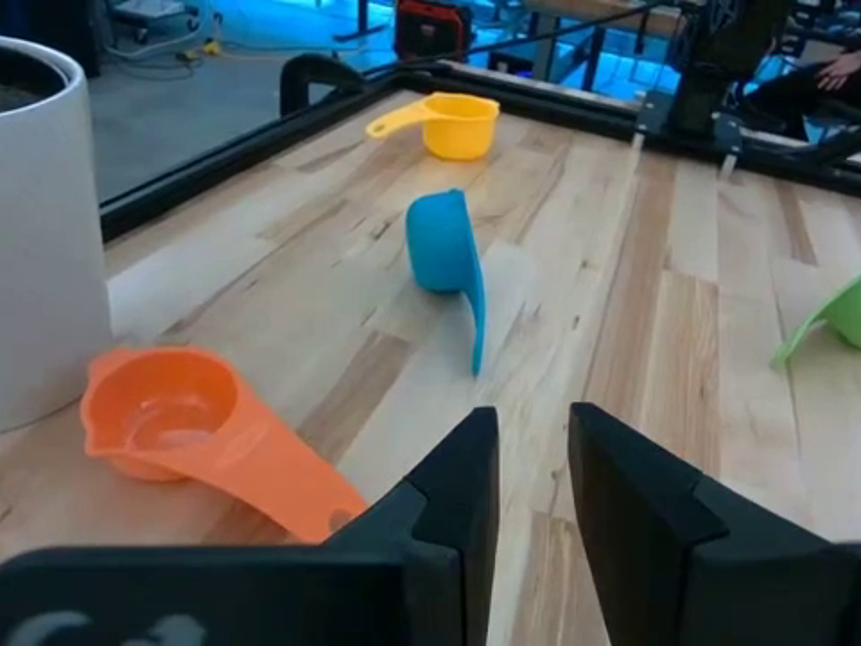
Operator: Say whether the white plant pot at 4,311 is less than 10 centimeters from the pincer tips.
Robot: No.
Operator: Does the ray from the fingers go within 1 centimeter of the light blue cup at 440,230?
Robot: No.
Operator: Give me the fingertip distance to the orange cup at 180,424. Report lengths in centimetres. Digits only.
Robot: 21.4
Operator: Tell me the along-axis distance from the gripper's tips to the light blue cup at 440,230. Report lengths in centimetres. Digits only.
Robot: 25.7
